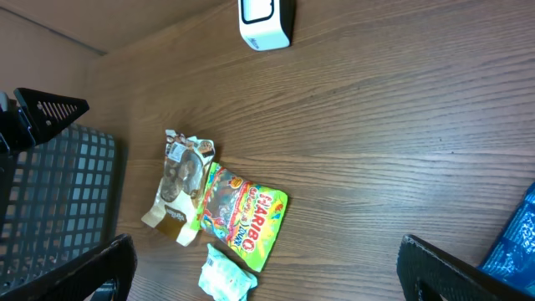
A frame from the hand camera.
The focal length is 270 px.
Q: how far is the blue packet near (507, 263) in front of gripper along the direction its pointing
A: 13.8 centimetres
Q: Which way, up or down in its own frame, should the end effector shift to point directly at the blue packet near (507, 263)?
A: Down
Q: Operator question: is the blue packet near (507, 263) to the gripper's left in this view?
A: No
